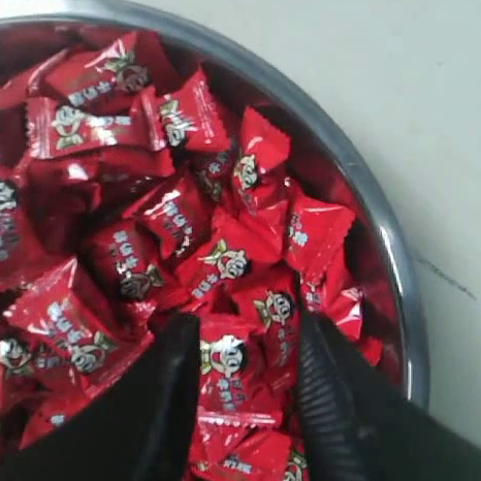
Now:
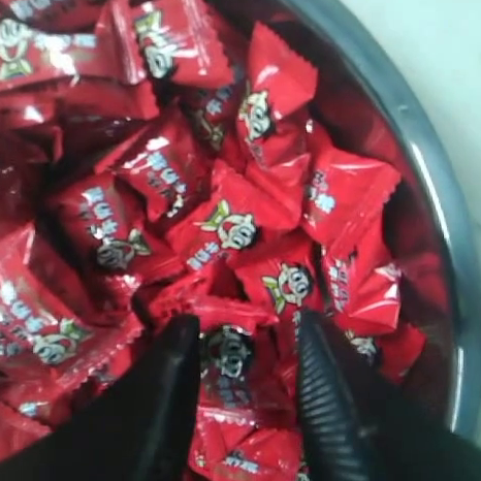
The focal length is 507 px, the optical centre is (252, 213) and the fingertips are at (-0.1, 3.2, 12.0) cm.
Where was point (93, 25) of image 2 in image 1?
[128, 109]
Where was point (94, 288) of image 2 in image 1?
[118, 312]
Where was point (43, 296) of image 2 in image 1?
[83, 313]
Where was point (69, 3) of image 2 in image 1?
[111, 95]
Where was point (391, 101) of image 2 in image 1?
[344, 160]
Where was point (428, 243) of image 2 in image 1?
[380, 269]
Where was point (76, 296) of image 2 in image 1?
[106, 316]
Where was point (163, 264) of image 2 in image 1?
[172, 294]
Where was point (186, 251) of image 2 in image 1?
[191, 282]
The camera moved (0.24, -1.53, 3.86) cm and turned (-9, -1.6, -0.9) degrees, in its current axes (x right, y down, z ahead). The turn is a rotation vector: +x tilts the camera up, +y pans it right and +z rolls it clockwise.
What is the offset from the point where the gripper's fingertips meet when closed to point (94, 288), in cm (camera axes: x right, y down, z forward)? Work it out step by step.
In image 1: (118, 312)
Lens distortion: small
Without the rotation = (118, 312) rotated by (9, 1.6, 0.9) degrees = (134, 229)
Disparity in y = 229 - 288 = -59 px
Pixels from centre = 229 - 213 = 16 px
Depth = (focal length · move down - pixels from centre · move ahead) / disparity = (507 · (-1.53) - 16 · 3.86) / (-59) = (-775.71 - 61.76) / (-59) = -837.47 / (-59) = 14.2 cm
Right of the camera = (x - centre x) · depth / focal length = (94 - 252) · 14.2 / 507 = -4.4 cm
Down from the camera = (y - centre y) · depth / focal length = (288 - 213) · 14.2 / 507 = 2.1 cm
From the fingertips = (right, down, depth) - fingertips = (-4.4, 2.1, 14.2) - (-0.1, 3.2, 12.0) = (-4.3, -1.1, 2.2) cm
Would the fingertips close on that exact spot? no
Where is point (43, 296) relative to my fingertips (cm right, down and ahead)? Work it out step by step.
In image 1: (83, 313)
Lens distortion: small
Without the rotation = (83, 313) rotated by (9, 1.6, 0.9) degrees = (101, 229)
Disparity in y = 229 - 296 = -67 px
Pixels from centre = 229 - 213 = 16 px
Depth = (focal length · move down - pixels from centre · move ahead) / disparity = (507 · (-1.53) - 16 · 3.86) / (-67) = (-775.71 - 61.76) / (-67) = -837.47 / (-67) = 12.5 cm
Right of the camera = (x - centre x) · depth / focal length = (43 - 252) · 12.5 / 507 = -5.2 cm
Down from the camera = (y - centre y) · depth / focal length = (296 - 213) · 12.5 / 507 = 2.0 cm
From the fingertips = (right, down, depth) - fingertips = (-5.2, 2.0, 12.5) - (-0.1, 3.2, 12.0) = (-5.1, -1.2, 0.5) cm
Would the fingertips close on that exact spot? no
